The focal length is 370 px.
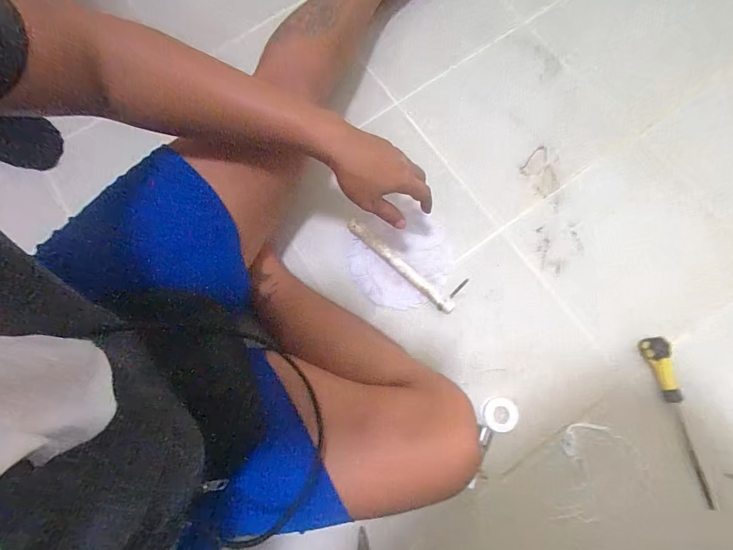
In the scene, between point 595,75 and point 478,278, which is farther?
point 595,75

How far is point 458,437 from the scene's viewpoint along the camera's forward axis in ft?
1.38

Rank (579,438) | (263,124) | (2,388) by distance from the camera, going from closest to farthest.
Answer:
1. (2,388)
2. (263,124)
3. (579,438)

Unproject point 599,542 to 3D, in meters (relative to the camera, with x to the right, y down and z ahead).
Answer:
(0.330, 0.379, 0.529)

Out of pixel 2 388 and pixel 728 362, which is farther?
pixel 728 362

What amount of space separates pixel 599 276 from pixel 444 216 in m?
0.28

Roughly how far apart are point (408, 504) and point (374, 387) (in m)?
0.14

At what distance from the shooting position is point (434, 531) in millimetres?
557

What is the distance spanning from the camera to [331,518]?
1.403 ft

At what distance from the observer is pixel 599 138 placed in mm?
687

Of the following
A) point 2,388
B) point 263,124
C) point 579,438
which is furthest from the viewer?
point 579,438

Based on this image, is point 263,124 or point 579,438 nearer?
point 263,124

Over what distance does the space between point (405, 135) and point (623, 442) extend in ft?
2.01

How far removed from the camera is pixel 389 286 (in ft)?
2.02

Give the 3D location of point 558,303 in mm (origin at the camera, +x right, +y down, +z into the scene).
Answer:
(315, 47, 614)

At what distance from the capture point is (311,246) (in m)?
0.64

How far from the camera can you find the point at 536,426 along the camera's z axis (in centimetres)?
56.8

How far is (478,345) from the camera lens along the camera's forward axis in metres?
0.60

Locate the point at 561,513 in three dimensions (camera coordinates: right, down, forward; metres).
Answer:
(0.283, 0.347, 0.543)

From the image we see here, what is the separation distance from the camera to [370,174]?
41.1 cm

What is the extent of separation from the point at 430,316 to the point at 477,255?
131mm

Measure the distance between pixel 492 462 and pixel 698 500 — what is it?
11.56 inches

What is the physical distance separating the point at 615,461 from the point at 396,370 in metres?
0.37
